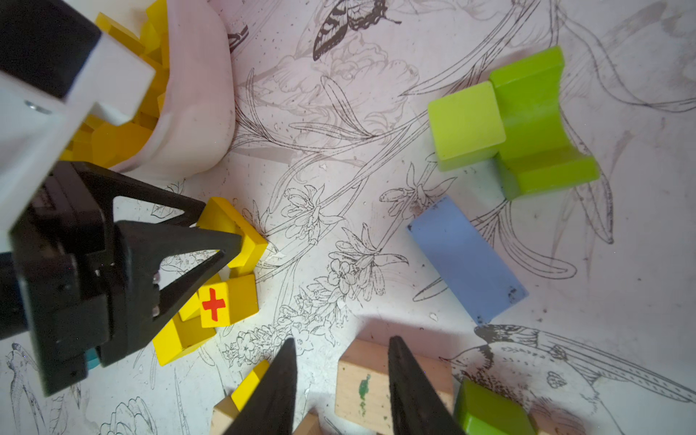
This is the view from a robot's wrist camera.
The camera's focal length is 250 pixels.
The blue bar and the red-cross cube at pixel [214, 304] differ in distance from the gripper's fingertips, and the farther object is the red-cross cube.
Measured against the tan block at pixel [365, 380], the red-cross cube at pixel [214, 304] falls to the left in the image.
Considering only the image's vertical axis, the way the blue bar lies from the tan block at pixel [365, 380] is up.
